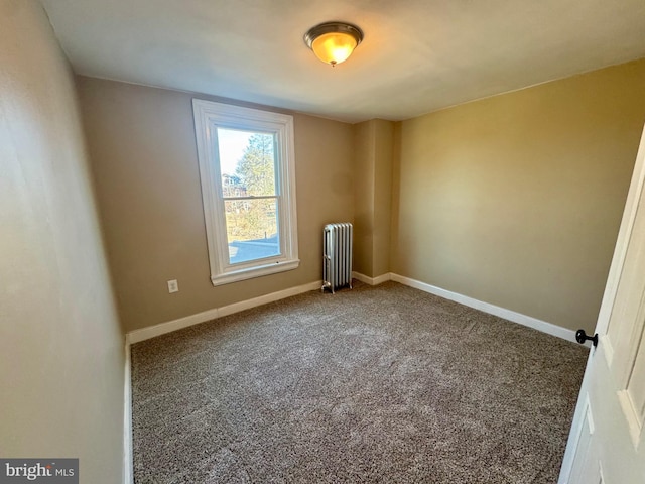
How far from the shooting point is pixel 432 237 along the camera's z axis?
336 centimetres

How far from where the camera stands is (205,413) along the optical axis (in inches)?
65.4

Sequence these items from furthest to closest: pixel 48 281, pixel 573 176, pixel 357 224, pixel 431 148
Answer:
pixel 357 224 > pixel 431 148 > pixel 573 176 > pixel 48 281

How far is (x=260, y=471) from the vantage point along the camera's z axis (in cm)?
133

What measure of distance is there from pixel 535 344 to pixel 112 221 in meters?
3.74

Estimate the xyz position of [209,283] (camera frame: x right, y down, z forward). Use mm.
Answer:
(-1177, 434, 2789)

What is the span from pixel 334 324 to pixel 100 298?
1.89m

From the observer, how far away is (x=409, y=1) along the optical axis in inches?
49.7

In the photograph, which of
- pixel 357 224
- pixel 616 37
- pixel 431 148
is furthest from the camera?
pixel 357 224

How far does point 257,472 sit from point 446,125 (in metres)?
3.42

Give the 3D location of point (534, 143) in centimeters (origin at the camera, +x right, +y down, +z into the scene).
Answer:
(189, -88, 239)

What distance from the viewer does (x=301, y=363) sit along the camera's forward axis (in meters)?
2.12

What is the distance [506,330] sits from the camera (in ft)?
8.38

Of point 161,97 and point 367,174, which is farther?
point 367,174

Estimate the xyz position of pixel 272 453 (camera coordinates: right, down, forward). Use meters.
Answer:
(-0.26, 1.11, 1.41)

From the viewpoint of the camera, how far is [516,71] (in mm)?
2039

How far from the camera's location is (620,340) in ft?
2.42

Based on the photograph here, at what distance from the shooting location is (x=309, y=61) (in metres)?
1.84

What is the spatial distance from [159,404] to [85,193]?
1.41m

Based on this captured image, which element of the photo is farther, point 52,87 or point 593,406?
point 52,87

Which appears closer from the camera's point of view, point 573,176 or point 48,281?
point 48,281

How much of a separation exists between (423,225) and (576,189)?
4.85 feet

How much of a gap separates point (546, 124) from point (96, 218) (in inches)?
143
